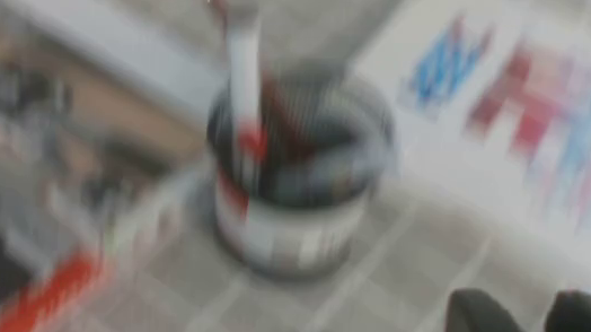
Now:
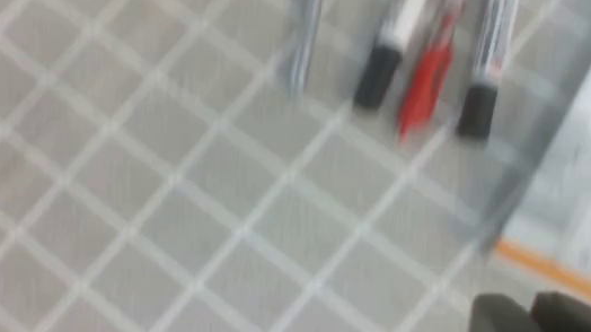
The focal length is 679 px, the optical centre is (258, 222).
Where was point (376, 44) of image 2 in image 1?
out of view
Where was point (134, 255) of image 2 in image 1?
out of view
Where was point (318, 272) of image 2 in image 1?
out of view
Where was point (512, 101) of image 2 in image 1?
out of view
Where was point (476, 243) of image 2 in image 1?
out of view
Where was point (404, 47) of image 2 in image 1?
out of view
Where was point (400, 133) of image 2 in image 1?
out of view
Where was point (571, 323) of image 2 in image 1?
on the gripper
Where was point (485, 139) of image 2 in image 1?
out of view
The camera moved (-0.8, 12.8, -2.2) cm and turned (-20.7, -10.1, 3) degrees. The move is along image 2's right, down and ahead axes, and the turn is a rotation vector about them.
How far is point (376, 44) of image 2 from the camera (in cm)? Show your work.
In image 1: out of view, so can't triangulate
Depth by eye ≈ 35.6 cm
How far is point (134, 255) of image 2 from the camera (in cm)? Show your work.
In image 1: out of view, so can't triangulate
Depth by eye ≈ 36.0 cm
